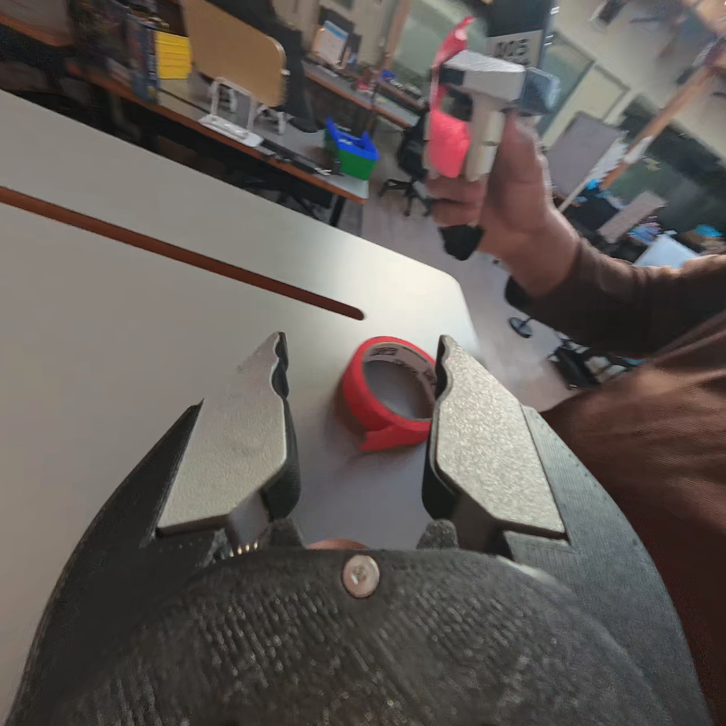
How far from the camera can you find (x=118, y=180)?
1.001 ft

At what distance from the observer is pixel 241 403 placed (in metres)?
0.09

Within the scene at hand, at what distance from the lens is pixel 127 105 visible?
4.108 feet

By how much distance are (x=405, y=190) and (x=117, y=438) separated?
4.07m

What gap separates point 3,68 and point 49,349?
3.23 m

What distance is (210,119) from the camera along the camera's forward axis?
4.246 feet

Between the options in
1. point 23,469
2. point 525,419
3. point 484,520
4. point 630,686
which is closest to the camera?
point 630,686

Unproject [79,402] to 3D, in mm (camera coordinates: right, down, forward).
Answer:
(-162, 23, 174)

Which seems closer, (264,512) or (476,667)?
(476,667)

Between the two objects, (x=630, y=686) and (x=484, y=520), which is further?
(x=484, y=520)

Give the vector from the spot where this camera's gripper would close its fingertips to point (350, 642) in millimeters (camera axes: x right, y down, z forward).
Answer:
(-2, 54, -109)

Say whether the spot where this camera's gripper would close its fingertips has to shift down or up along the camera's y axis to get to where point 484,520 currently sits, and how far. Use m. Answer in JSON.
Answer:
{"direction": "down", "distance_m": 0.047}

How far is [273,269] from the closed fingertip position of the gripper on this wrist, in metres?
0.21

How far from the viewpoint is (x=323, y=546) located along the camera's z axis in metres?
0.17

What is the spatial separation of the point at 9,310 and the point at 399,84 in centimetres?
590.6

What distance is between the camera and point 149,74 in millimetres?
1122

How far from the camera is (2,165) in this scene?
0.847 ft

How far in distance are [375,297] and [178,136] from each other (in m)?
1.57

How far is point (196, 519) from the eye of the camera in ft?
0.20

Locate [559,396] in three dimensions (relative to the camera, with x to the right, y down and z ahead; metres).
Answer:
(1.497, 0.258, 2.326)

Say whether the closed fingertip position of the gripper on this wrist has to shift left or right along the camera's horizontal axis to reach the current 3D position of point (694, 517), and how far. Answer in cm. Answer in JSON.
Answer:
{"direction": "right", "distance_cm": 19.5}

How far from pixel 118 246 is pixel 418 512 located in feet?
1.04

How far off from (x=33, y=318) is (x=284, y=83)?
151.2 centimetres

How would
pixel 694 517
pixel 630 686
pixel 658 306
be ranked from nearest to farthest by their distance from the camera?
pixel 630 686
pixel 694 517
pixel 658 306

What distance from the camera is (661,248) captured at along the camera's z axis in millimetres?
2362

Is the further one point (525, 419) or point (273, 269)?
point (273, 269)

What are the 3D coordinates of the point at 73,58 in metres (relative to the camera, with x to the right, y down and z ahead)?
(-1.101, -1.160, 1.160)
